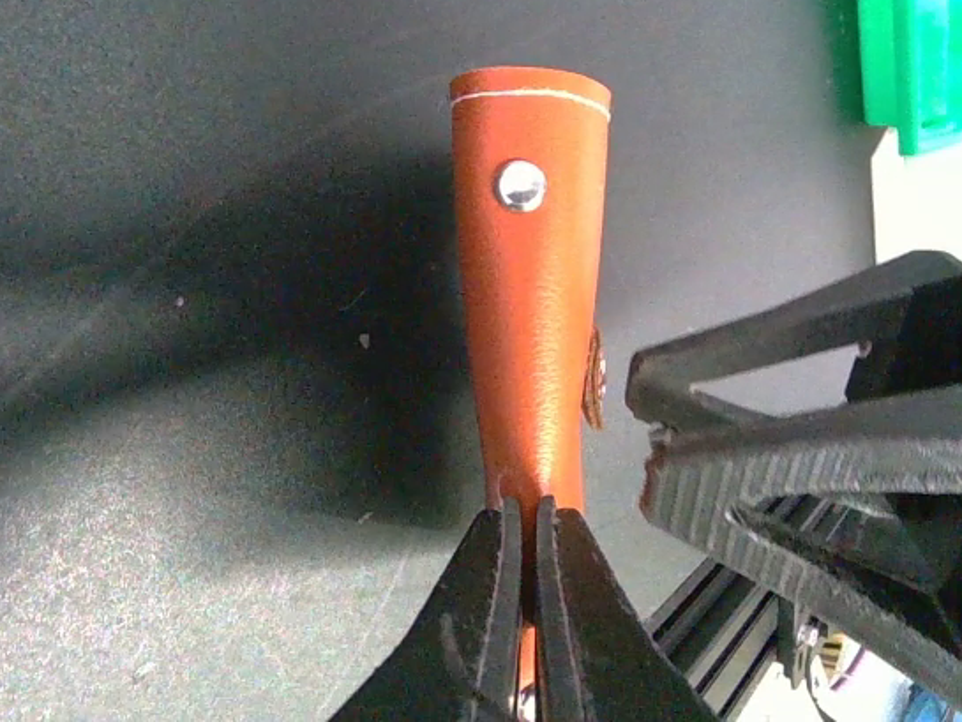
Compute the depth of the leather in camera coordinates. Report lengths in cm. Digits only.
8.9
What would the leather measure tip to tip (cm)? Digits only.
6.4
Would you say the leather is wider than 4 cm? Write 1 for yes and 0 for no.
0
